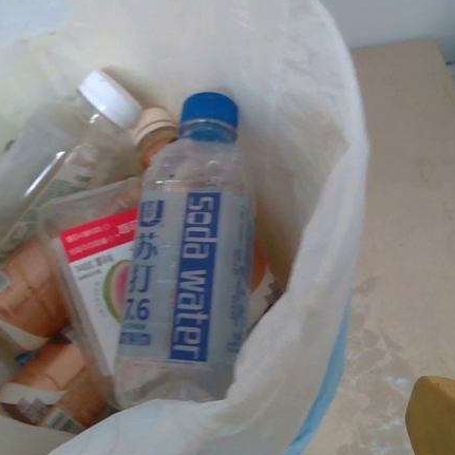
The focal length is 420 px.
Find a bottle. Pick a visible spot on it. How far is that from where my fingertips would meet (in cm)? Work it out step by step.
Where the fingertips would meet: pixel (200, 395), depth ≈ 9.4 cm
Bottle: pixel (184, 316), depth ≈ 17.2 cm
Ahead = object depth − fingertip depth = 17.2 − 9.4 = 7.8 cm
Right of the fingertips ≈ -0.6 cm
Down from the fingertips ≈ -0.5 cm
Distance = √(ahead² + right² + down²) = √(7.8² + (-0.6)² + (-0.5)²) = 7.8 cm
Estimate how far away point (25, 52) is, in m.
0.25
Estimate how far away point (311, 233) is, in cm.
10.9
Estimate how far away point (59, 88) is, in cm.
27.9
